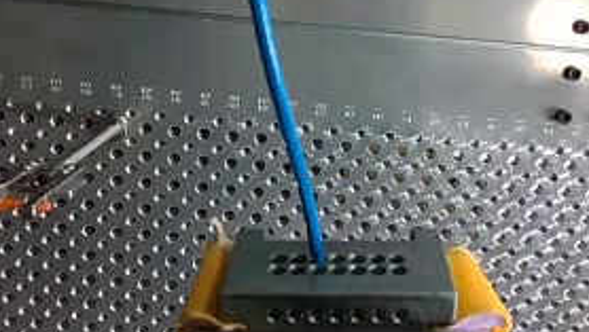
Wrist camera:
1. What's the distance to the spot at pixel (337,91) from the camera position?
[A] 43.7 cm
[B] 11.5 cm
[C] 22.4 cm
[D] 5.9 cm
A
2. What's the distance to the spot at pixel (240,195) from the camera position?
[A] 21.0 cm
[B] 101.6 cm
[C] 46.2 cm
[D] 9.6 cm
C
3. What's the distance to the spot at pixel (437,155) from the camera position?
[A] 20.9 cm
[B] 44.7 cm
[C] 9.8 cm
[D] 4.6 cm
B
